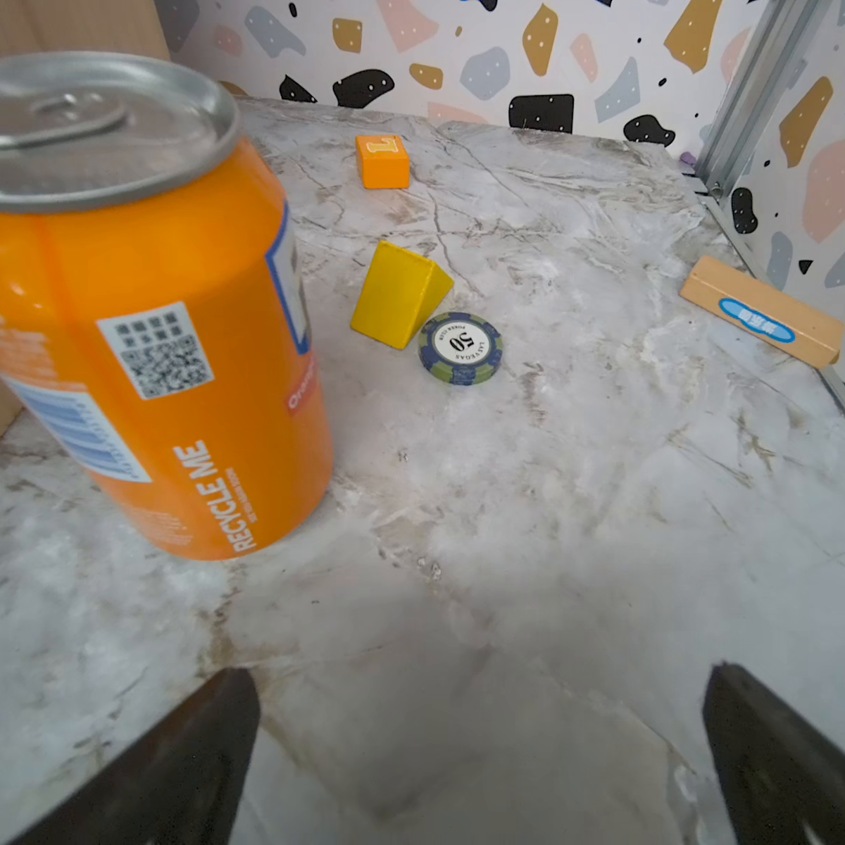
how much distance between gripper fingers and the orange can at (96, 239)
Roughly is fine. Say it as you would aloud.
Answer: one hundred one millimetres
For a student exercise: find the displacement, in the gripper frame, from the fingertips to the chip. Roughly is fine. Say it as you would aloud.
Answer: twelve millimetres to the left, then eighteen millimetres up, then one hundred fifty-five millimetres forward
